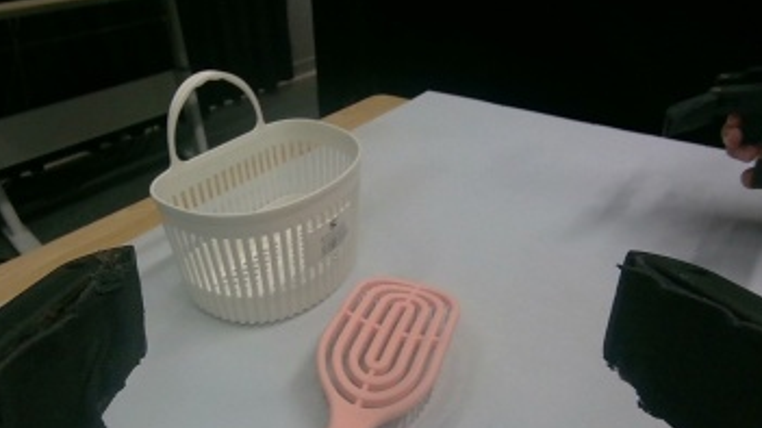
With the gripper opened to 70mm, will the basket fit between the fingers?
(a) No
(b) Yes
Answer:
a
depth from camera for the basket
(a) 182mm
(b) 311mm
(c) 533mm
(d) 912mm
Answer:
b
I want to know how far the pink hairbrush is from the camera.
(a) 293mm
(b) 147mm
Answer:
a
